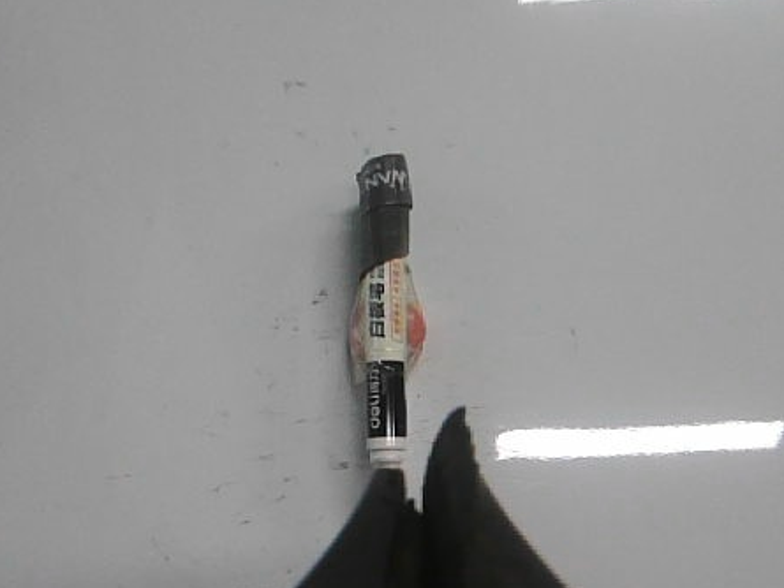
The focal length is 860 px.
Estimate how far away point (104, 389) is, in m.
0.339
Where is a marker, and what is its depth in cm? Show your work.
Pixel: (386, 326)
Opposite edges: (355, 311), (421, 311)
Size in pixels = 421 - 355 = 66 px
Physical size: about 2.6 cm
Depth = focal length * physical size / size in pixels = 860 * 2.6 / 66 = 33.9 cm
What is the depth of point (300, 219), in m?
0.352
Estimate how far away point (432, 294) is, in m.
0.347
